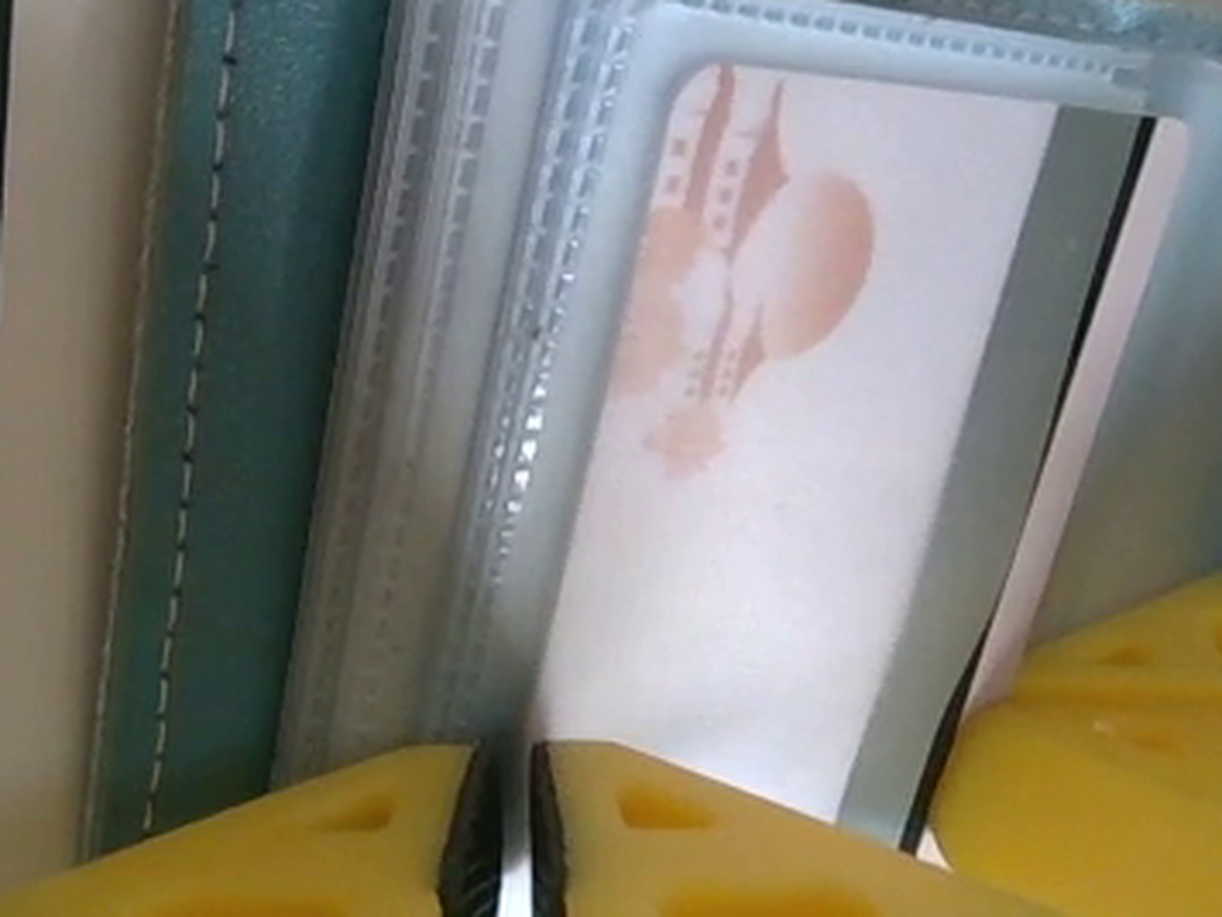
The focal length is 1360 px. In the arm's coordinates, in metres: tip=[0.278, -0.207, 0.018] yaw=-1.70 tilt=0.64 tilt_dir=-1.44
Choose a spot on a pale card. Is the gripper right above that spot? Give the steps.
Pale card: at (767, 338)
Spot straight below the gripper: (504, 801)
Error right in the image ≈ 0.019 m
Error up in the image ≈ 0.031 m
Image right, in the arm's axes = (cos(yaw), sin(yaw)) = (cos(-1.70), sin(-1.70)) = (-0.129, -0.992)
Image up, in the arm's axes = (-sin(yaw), cos(yaw)) = (0.992, -0.129)
Move = error right · image right + error up · image up = 0.019 · (-0.129, -0.992) + 0.031 · (0.992, -0.129) = (0.028, -0.023) m
Target = tip + move = (0.278, -0.207) + (0.028, -0.023) = (0.306, -0.230) m
Distance to move = √(0.028² + (-0.023)²) = 0.036 m
Lined up (within 0.02 m)? 0.036 ≥ 0.02, so no
